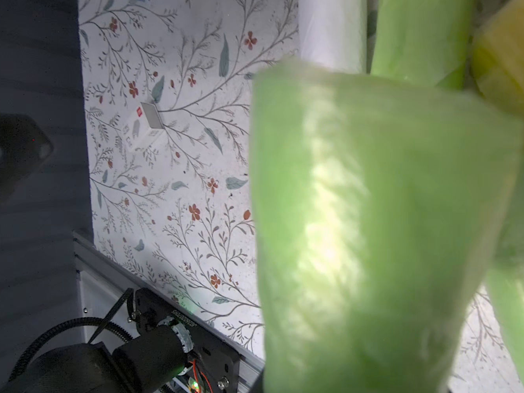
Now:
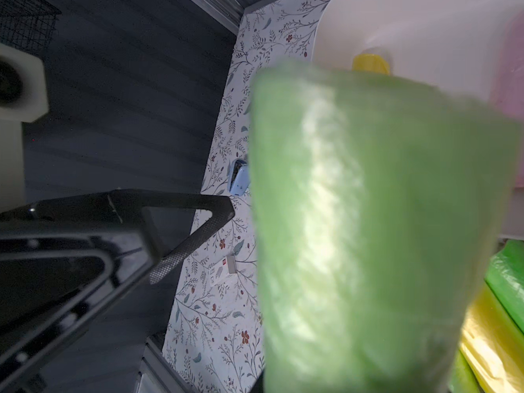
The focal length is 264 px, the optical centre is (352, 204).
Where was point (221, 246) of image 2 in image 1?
[133, 94]
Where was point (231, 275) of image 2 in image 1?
[156, 131]
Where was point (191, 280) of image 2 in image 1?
[105, 151]
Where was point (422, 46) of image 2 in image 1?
out of view
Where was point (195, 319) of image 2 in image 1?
[124, 201]
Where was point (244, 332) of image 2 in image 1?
[192, 207]
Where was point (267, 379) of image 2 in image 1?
on the gripper
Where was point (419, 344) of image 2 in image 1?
moved
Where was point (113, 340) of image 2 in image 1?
[19, 237]
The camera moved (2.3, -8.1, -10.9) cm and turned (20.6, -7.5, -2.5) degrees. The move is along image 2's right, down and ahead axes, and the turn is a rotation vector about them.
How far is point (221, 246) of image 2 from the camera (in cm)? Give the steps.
Same point in image 1: (133, 94)
Lens distortion: small, but non-square pixels can throw off triangulation
Estimated depth ~ 48.7 cm
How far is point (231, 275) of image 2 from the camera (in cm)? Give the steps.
Same point in image 1: (156, 131)
Lens distortion: small, but non-square pixels can throw off triangulation
Estimated depth ~ 45.4 cm
